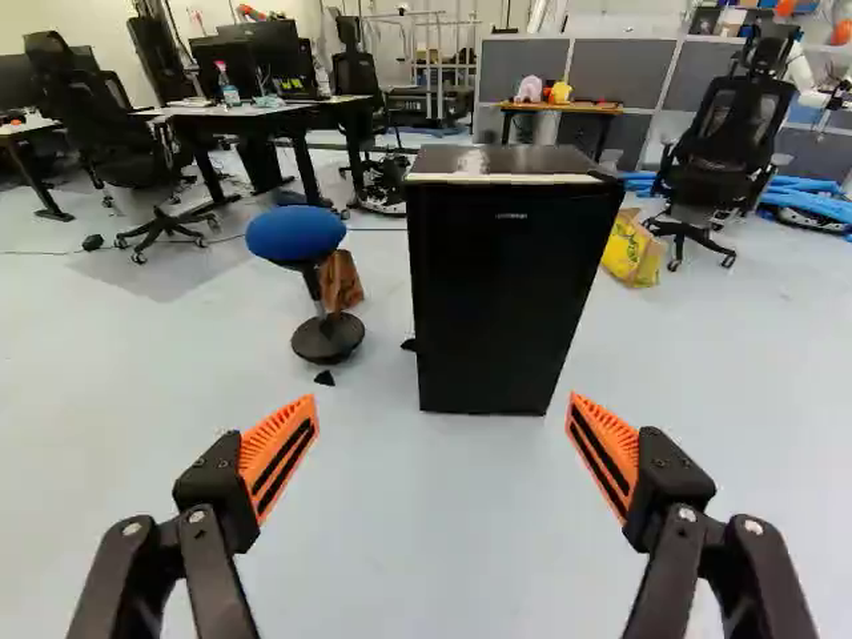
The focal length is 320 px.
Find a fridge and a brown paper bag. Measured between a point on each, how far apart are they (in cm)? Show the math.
Fridge: at (505, 294), depth: about 80.4 cm
Brown paper bag: at (341, 281), depth: about 151.2 cm
Offset across the image: about 64.7 cm
Depth offset = 151.2 - 80.4 = 70.8 cm
Total distance = sqrt(offset across the image^2 + depth offset^2) = sqrt(64.7^2 + 70.8^2) = 95.9 cm
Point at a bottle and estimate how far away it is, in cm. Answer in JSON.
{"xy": [228, 92], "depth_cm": 170.0}
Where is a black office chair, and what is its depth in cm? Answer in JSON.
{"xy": [127, 155], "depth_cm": 179.7}
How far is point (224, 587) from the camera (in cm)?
8.5
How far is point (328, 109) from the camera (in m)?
1.885
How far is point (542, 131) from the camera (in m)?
3.142
